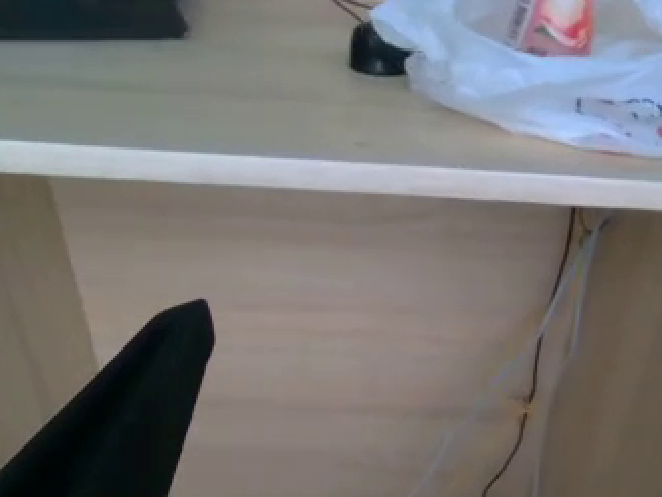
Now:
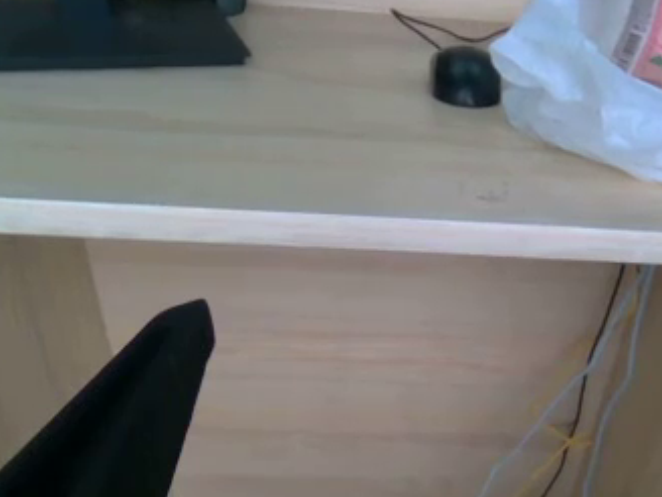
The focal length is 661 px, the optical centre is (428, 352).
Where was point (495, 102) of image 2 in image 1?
[401, 69]
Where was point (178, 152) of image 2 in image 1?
[99, 105]
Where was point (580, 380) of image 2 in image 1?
[533, 349]
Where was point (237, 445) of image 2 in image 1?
[207, 414]
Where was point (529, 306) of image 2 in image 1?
[480, 279]
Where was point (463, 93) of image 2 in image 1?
[377, 64]
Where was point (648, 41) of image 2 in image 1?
[533, 13]
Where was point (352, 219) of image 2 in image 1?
[235, 156]
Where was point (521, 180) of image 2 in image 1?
[402, 132]
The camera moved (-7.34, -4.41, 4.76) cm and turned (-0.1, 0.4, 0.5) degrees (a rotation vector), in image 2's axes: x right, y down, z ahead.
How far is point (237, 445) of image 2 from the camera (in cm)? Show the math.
Same point in image 1: (207, 414)
Lens distortion: small
Corrected for the turn = (207, 414) rotated by (0.1, -0.4, -0.5) degrees = (202, 415)
Disparity in x = 202 - 237 = -35 px
Pixels from centre = 202 - 428 = -226 px
Depth = (focal length * move right - pixels from centre * move ahead) / disparity = (661 * (-7.34) - (-226) * 4.76) / (-35) = (-4851.74 - (-1075.76)) / (-35) = -3775.98 / (-35) = 107.9 cm
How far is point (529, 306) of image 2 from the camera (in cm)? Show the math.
Same point in image 1: (480, 279)
Lens distortion: small
Corrected for the turn = (480, 279) rotated by (0.1, -0.4, -0.5) degrees = (475, 277)
Disparity in x = 475 - 529 = -54 px
Pixels from centre = 475 - 428 = 47 px
Depth = (focal length * move right - pixels from centre * move ahead) / disparity = (661 * (-7.34) - 47 * 4.76) / (-54) = (-4851.74 - 223.72) / (-54) = -5075.46 / (-54) = 94.0 cm
